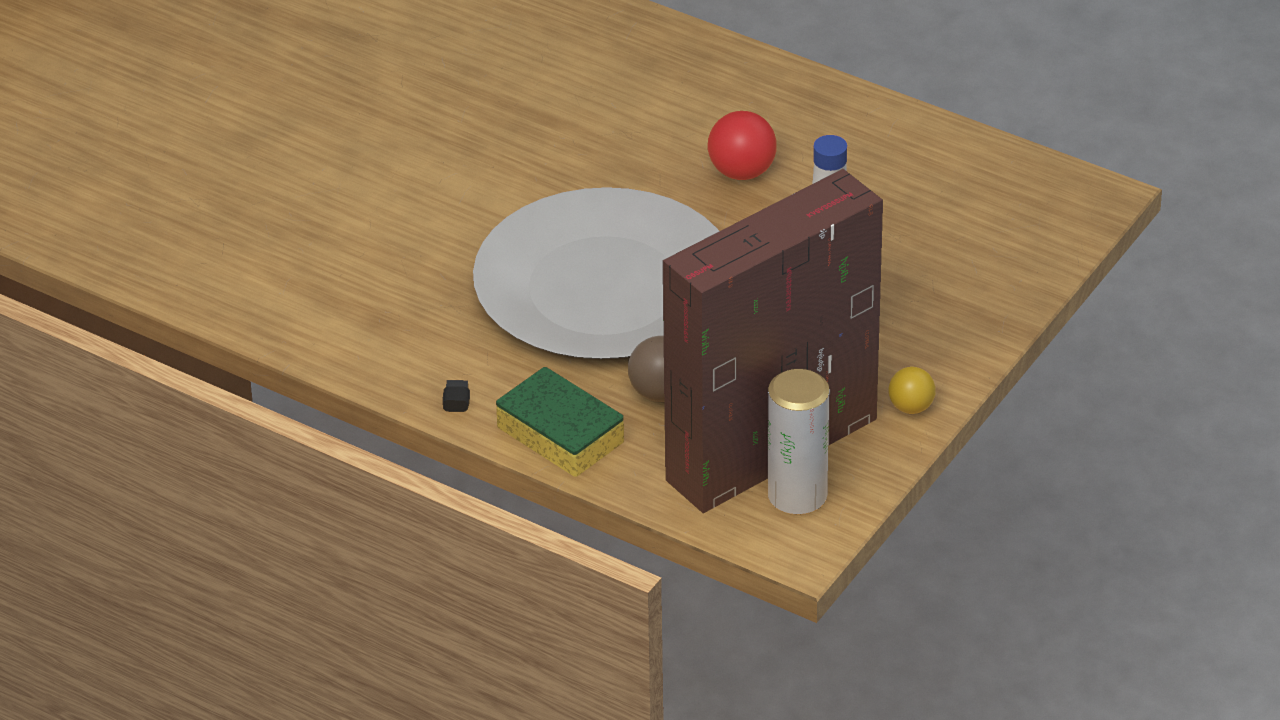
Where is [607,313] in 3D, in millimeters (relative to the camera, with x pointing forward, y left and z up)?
(4167, 30, 43)

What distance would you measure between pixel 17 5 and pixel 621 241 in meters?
0.73

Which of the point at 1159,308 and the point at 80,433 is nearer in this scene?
the point at 80,433

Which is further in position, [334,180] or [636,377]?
[334,180]

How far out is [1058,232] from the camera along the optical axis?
13.948 ft

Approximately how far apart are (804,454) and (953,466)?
139.7 cm

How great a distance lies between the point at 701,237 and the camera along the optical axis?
166.45 inches

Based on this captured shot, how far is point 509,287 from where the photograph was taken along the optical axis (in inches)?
164.85

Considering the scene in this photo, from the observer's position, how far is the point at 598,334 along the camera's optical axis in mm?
4145

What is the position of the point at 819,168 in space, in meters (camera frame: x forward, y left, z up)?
(3.993, -0.160, 0.171)

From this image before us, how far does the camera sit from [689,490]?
397.1 cm

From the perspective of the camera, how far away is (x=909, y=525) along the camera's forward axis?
5.22 metres

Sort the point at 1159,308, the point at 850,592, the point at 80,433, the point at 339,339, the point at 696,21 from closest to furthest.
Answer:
the point at 80,433
the point at 339,339
the point at 696,21
the point at 850,592
the point at 1159,308

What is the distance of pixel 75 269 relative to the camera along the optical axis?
4.23 meters

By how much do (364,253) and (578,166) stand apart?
0.783ft

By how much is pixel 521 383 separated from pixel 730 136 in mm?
376

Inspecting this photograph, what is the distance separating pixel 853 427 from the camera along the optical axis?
159.13 inches
